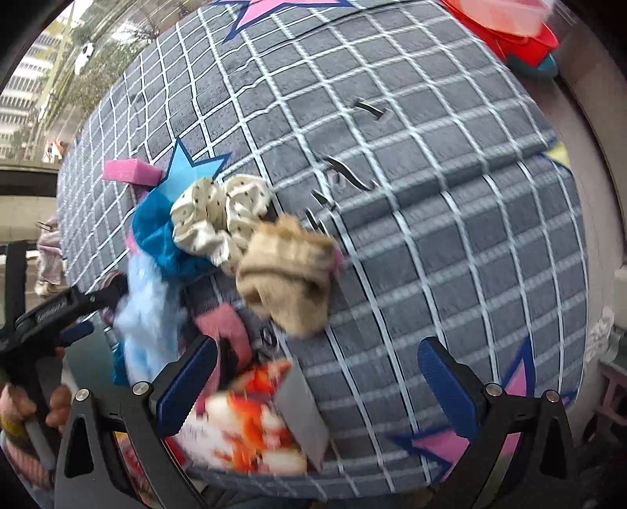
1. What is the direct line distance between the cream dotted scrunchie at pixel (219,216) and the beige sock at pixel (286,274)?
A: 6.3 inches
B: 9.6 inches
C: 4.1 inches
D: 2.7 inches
D: 2.7 inches
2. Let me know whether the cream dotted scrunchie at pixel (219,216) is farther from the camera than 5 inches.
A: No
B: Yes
B: Yes
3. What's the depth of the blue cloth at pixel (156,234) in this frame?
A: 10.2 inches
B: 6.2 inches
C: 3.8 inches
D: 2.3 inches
B: 6.2 inches
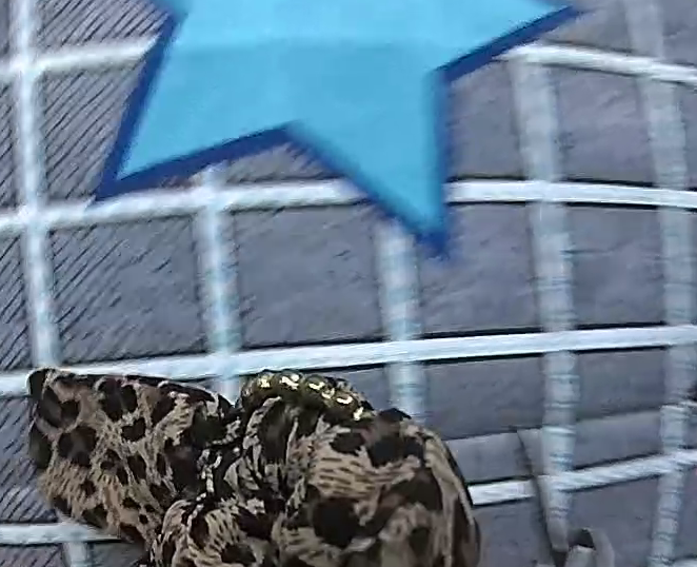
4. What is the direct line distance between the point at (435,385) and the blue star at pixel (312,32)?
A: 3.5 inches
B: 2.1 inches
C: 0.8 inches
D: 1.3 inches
A: 3.5 inches
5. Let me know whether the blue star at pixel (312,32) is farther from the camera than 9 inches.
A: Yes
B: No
B: No
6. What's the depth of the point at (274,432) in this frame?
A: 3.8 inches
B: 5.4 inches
A: 3.8 inches
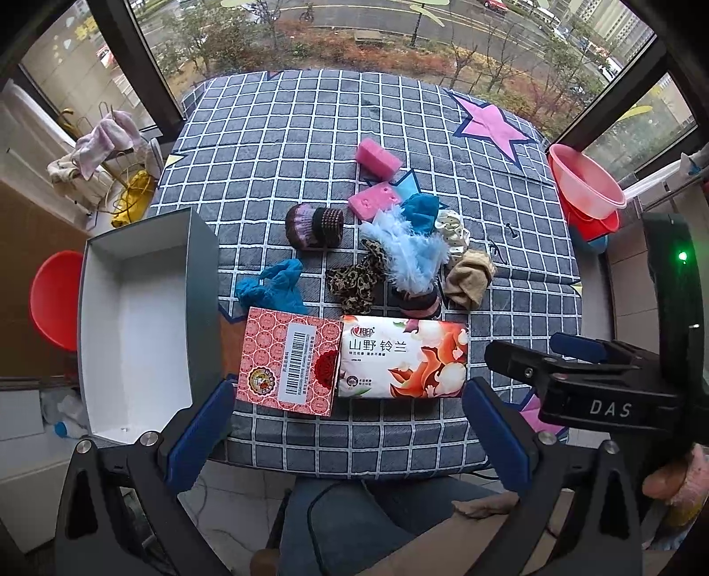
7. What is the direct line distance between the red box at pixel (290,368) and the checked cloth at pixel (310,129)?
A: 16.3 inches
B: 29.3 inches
A: 16.3 inches
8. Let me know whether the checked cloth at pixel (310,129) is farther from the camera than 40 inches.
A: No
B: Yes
A: No
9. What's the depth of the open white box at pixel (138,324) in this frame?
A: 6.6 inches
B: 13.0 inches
B: 13.0 inches
